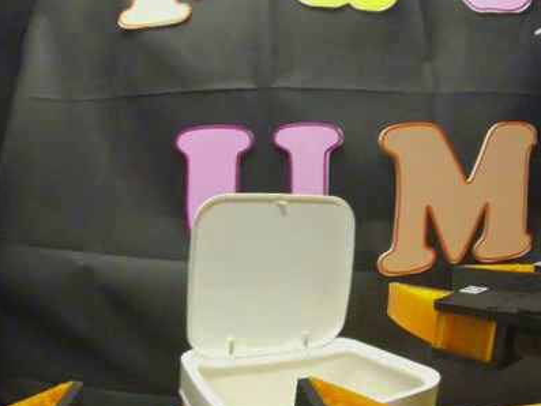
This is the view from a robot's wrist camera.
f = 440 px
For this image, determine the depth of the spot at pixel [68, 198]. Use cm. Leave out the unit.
81.8
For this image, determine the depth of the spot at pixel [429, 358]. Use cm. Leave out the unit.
76.9
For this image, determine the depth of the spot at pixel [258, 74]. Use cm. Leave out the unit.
81.0
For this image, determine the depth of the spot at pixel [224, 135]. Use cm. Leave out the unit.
80.9
